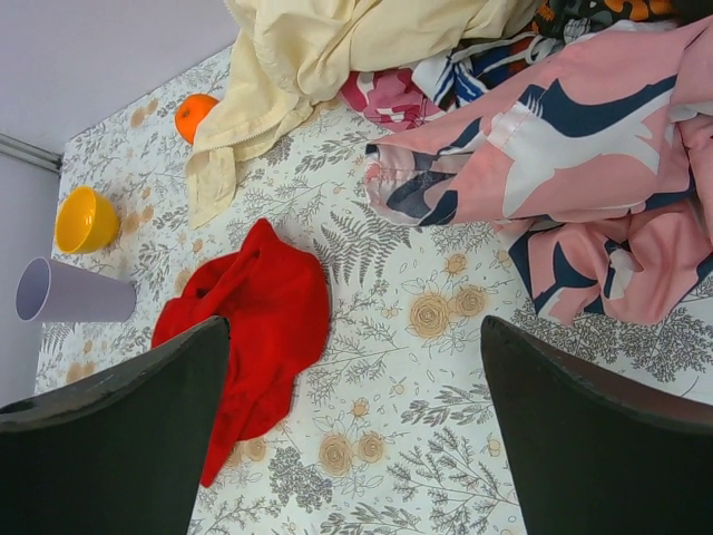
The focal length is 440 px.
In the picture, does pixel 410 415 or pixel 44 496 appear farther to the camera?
pixel 410 415

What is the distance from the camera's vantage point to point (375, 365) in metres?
0.441

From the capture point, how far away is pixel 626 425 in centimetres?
7.0

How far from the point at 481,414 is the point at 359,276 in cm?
18.5

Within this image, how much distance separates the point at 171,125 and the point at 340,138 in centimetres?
34.8

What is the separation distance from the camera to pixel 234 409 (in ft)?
1.560

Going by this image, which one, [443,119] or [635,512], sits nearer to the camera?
[635,512]

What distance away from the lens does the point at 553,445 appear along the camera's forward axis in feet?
0.316

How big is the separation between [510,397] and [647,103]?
0.563 feet

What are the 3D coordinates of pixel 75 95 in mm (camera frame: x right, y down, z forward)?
(-499, -309, 753)

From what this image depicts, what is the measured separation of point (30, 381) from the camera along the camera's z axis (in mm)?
808

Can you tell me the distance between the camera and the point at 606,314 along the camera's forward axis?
0.345 metres

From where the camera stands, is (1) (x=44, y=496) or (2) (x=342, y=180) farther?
(2) (x=342, y=180)

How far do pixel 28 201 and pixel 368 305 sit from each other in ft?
2.685

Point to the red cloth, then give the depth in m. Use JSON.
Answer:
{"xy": [251, 323], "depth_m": 0.454}

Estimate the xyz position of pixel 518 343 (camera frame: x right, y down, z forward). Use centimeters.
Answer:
(4.2, 1.9, 11.7)

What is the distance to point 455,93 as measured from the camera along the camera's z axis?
1.170 feet

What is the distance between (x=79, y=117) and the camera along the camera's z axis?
0.810 metres
